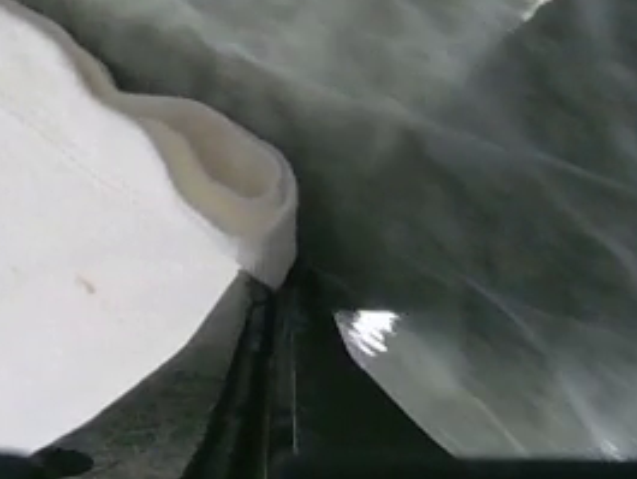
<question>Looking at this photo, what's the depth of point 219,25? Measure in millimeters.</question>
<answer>133 millimeters</answer>
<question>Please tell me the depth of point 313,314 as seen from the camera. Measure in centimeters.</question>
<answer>12.2 centimeters</answer>
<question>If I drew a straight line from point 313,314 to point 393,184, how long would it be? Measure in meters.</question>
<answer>0.022 meters</answer>
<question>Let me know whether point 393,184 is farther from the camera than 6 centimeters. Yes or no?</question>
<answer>Yes</answer>
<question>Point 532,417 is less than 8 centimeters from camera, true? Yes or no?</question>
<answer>No</answer>
